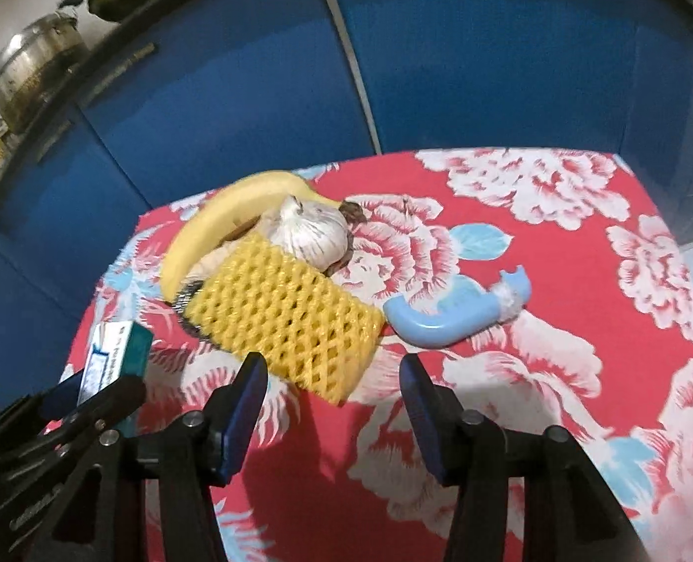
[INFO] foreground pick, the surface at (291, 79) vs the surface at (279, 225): the surface at (279, 225)
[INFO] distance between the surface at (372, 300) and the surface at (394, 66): 29.8 cm
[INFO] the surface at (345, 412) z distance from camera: 13.5 cm
